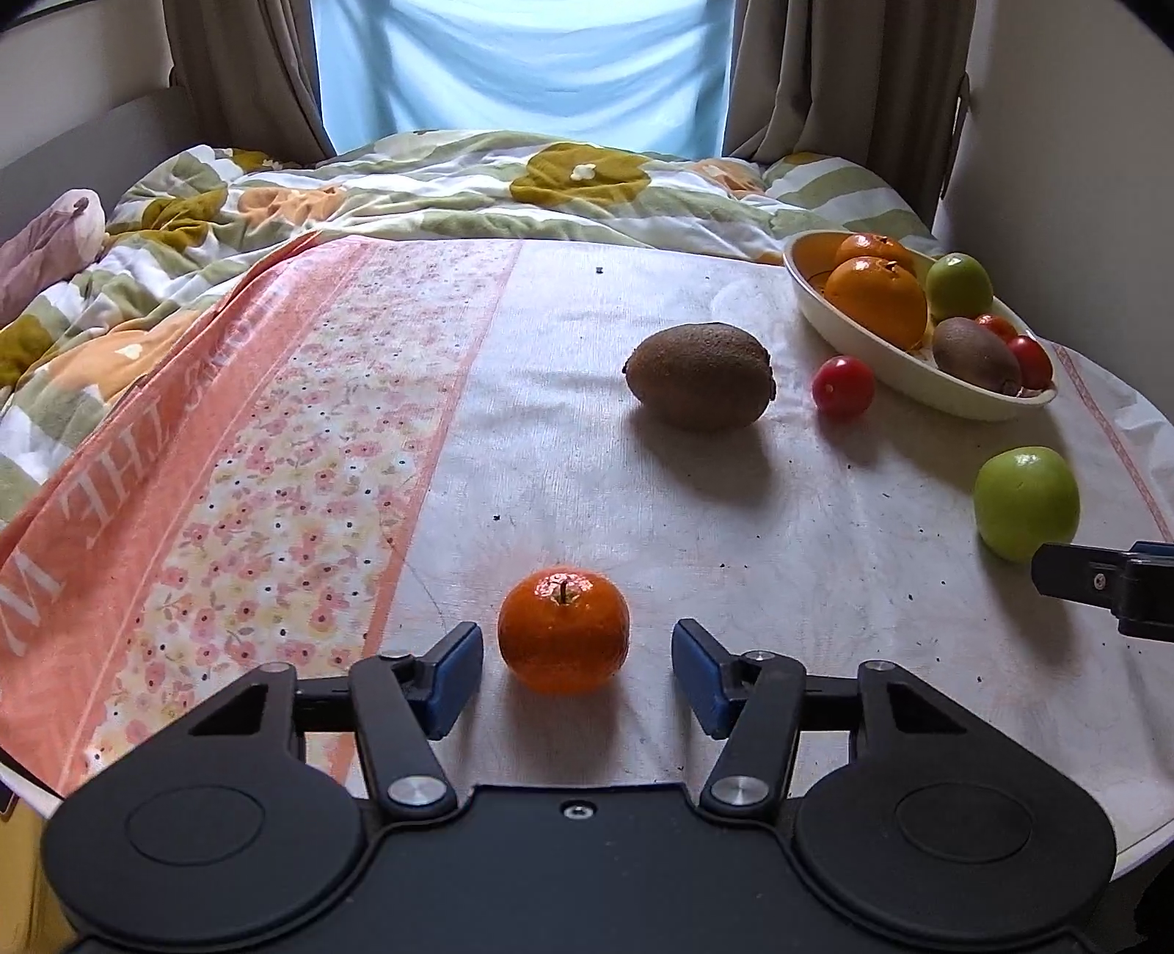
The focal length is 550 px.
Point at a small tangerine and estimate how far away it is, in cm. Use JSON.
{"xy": [563, 630], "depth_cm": 14.0}
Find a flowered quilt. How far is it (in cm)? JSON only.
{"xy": [439, 191], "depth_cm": 87.0}
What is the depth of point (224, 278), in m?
0.737
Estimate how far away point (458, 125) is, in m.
1.247
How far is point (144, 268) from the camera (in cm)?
65.7
